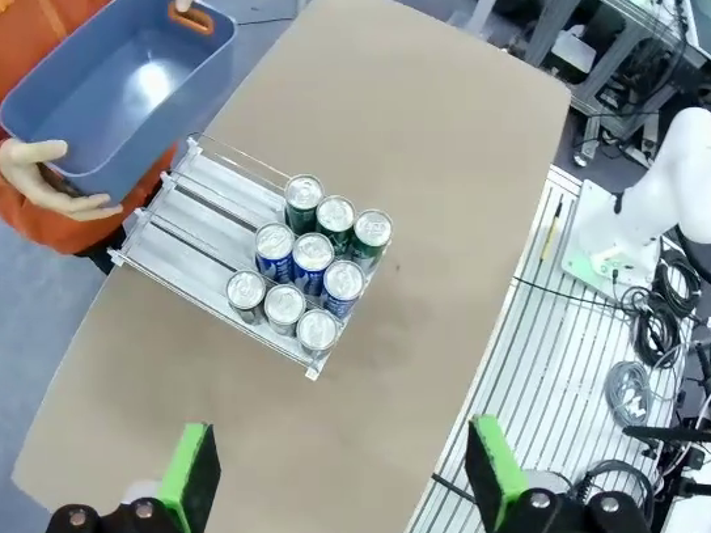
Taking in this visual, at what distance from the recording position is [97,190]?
1.474ft

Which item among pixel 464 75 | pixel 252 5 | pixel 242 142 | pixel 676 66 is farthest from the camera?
pixel 252 5

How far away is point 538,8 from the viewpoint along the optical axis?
229.2cm

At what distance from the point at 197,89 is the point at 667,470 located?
113.8cm

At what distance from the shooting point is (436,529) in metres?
0.75

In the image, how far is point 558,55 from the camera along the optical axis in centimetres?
182.2

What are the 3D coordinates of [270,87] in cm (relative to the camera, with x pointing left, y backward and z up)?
(15.8, -83.0, 33.7)

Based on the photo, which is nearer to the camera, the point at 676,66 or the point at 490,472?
the point at 490,472

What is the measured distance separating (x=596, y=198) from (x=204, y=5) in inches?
35.39

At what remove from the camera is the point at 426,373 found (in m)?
0.71

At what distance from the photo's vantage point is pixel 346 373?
69.4 cm

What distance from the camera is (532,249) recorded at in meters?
0.94

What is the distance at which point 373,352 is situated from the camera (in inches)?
27.91

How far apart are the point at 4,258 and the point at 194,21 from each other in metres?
1.57

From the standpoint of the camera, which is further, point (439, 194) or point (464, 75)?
point (464, 75)

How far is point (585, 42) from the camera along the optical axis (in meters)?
1.90

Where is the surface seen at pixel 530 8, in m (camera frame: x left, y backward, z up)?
(-1.005, -2.278, 1.473)

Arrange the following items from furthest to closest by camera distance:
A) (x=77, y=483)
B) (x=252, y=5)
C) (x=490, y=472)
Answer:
1. (x=252, y=5)
2. (x=77, y=483)
3. (x=490, y=472)

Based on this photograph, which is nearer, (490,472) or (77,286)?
(490,472)

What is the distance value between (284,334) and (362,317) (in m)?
0.13

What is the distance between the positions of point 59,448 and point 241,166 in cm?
55.8

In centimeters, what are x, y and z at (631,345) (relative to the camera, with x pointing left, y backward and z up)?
(-61.2, -90.7, -16.9)

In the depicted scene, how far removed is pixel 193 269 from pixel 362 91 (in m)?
0.45
